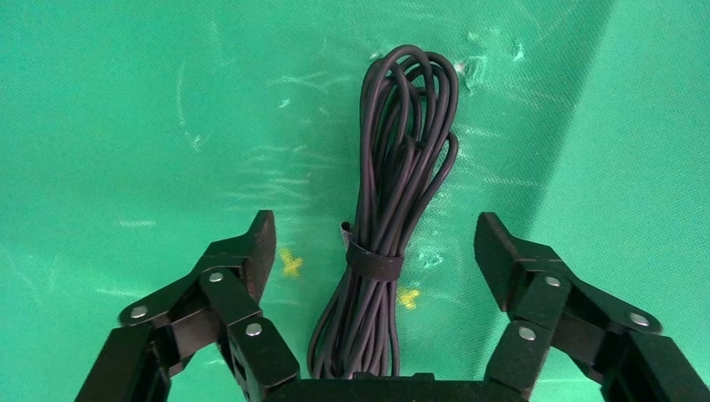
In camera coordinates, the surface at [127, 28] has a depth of 17 cm.
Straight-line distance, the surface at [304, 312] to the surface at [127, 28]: 16 cm.
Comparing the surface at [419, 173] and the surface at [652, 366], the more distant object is the surface at [419, 173].
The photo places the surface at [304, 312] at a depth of 19 cm.
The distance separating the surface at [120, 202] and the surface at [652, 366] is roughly 22 cm.
